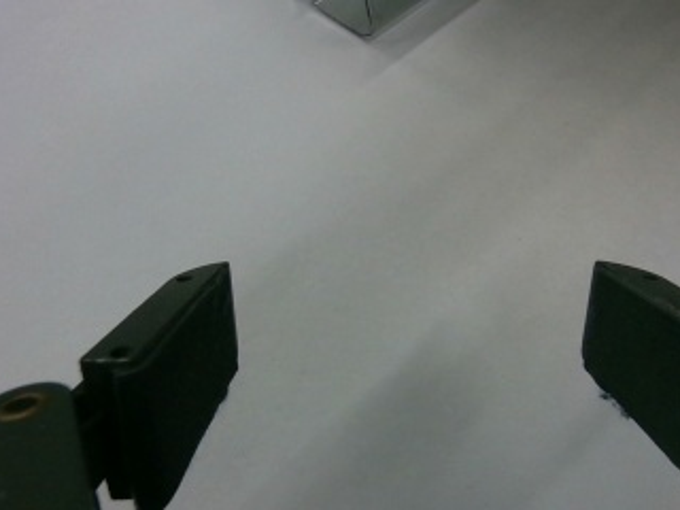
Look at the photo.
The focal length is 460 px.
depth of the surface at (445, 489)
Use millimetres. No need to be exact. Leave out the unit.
124

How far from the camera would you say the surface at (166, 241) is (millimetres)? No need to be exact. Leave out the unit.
192

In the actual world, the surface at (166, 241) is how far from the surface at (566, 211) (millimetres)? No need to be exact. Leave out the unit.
154

